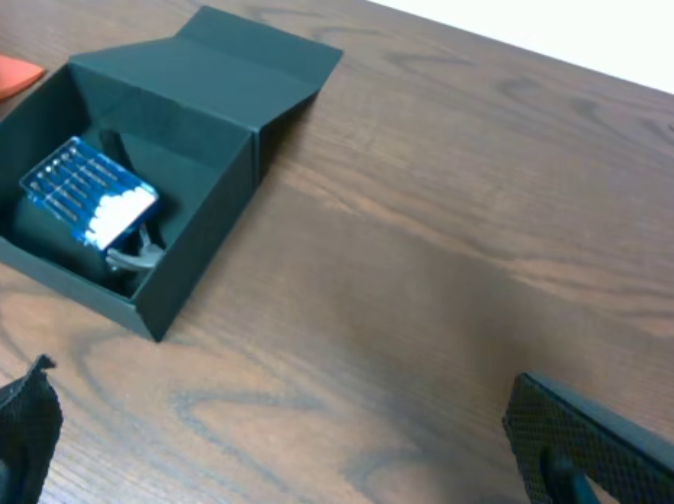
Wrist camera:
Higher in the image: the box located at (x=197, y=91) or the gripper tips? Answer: the box located at (x=197, y=91)
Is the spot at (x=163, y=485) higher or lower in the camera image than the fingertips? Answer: lower
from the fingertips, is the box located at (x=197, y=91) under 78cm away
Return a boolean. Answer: true
